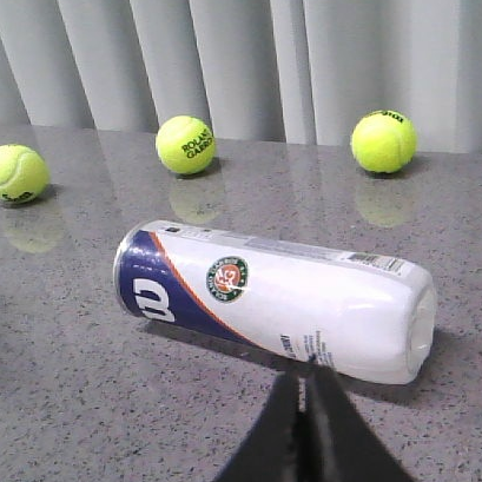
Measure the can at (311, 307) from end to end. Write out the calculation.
Physical size ≈ 21.2 cm
Edge pixels: (113, 276), (434, 327)
Size in the image = √((434 - 113)² + (327 - 276)²) = 325 px
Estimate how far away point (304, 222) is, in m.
0.553
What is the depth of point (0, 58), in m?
0.987
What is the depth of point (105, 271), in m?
0.510
